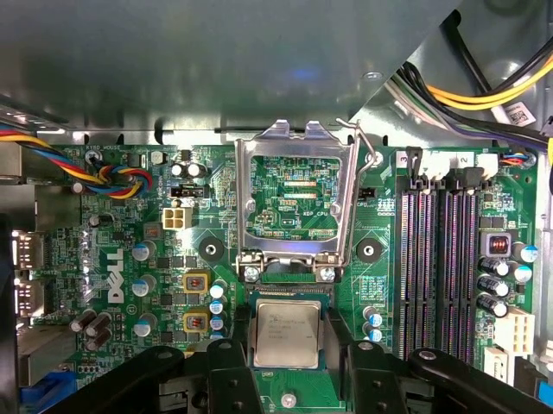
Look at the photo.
From where the picture was taken, the cpu @ (x=285, y=332) is about 15.7 centimetres away.
From the camera's viewpoint, the farther of the spot at pixel (x=368, y=29) and the spot at pixel (x=282, y=322) is the spot at pixel (x=282, y=322).
The distance between the camera and the socket @ (x=295, y=288) comes out to 16.0 centimetres.
From the viewpoint of this photo, the spot at pixel (x=130, y=290) is 16.5 centimetres away.
The range from the camera to the spot at pixel (x=180, y=67) is 8.9 centimetres.
From the lens, the spot at pixel (x=284, y=365) is about 16.0 centimetres away.
Measured from the camera, the spot at pixel (x=261, y=179) is 16.2 centimetres away.
From the socket @ (x=295, y=288) to the cpu @ (x=285, y=332) it is 2.1 centimetres.
